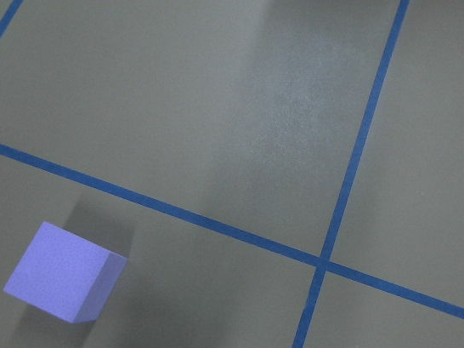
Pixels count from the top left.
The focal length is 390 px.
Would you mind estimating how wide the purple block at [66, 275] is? 0.081 m
